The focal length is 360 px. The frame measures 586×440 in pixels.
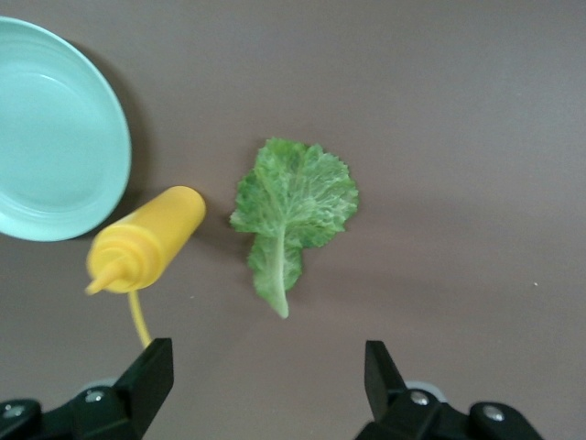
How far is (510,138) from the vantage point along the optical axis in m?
0.339

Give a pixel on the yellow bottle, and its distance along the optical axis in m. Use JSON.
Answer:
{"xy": [146, 242], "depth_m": 0.228}

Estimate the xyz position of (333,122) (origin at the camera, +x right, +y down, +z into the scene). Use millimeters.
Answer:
(36, -94, 337)

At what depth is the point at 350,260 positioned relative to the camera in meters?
0.380

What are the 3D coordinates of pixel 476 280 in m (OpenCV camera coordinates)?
(0.198, 0.064, 0.384)

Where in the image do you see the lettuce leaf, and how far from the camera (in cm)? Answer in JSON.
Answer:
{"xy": [291, 213], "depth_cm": 34.5}

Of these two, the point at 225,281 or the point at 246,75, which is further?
the point at 225,281

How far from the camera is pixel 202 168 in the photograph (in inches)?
13.88

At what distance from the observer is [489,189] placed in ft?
1.162

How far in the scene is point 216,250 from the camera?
379mm

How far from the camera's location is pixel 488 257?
37.6cm

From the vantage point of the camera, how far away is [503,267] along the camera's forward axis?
379 mm

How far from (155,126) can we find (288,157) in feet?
0.436

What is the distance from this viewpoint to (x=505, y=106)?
13.01 inches

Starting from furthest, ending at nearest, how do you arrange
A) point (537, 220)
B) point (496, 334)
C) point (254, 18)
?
point (496, 334) > point (537, 220) > point (254, 18)

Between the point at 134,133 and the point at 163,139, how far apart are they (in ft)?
0.095

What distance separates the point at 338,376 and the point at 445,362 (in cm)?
12.8

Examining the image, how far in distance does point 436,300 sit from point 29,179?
17.53 inches

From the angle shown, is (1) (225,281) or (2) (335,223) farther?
(1) (225,281)
